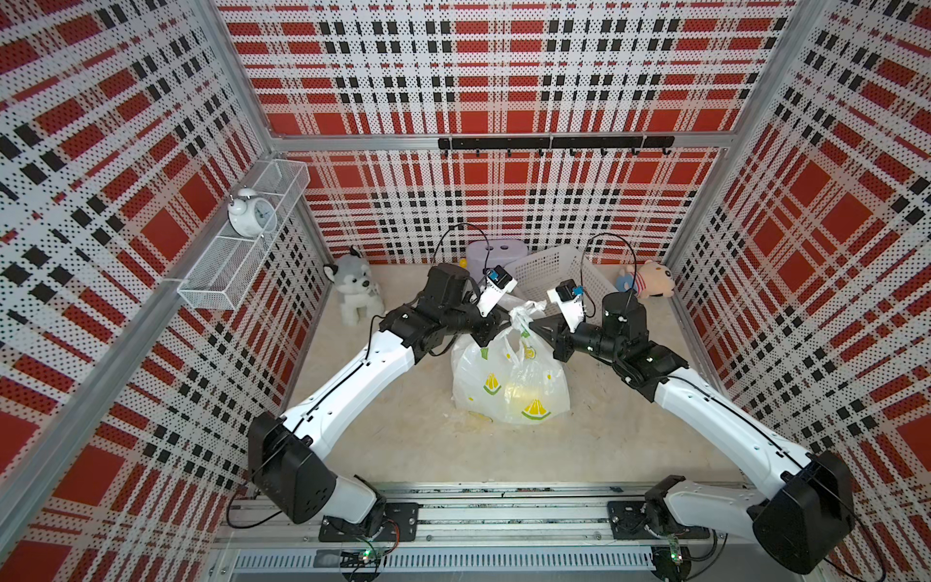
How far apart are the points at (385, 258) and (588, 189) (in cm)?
71.8
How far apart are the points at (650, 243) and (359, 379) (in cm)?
108.6
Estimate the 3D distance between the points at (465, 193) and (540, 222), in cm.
26.4
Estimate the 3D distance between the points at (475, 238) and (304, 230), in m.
0.54
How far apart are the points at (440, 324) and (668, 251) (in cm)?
98.1
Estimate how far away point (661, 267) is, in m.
1.11
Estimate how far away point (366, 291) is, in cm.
98.8
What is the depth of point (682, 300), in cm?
120.0
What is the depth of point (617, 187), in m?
1.05
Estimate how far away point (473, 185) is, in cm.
104.6
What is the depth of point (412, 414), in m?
0.91
